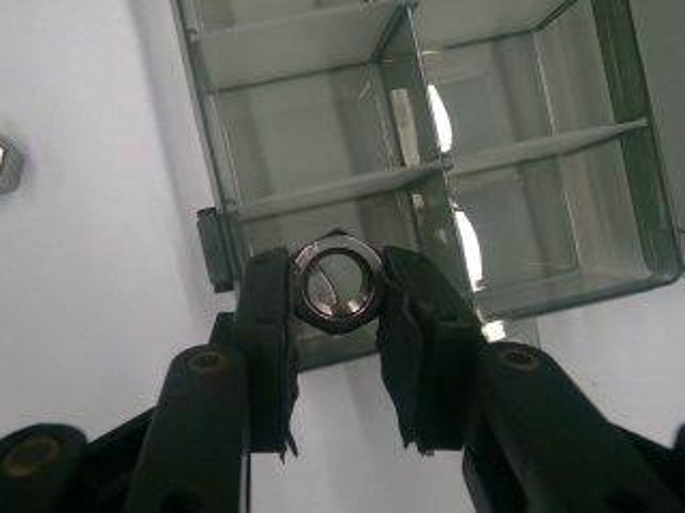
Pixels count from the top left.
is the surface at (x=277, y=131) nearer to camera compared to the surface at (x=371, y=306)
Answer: No
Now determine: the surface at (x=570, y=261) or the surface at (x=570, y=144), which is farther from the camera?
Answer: surface at (x=570, y=261)
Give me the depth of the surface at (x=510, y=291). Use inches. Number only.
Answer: 7.2
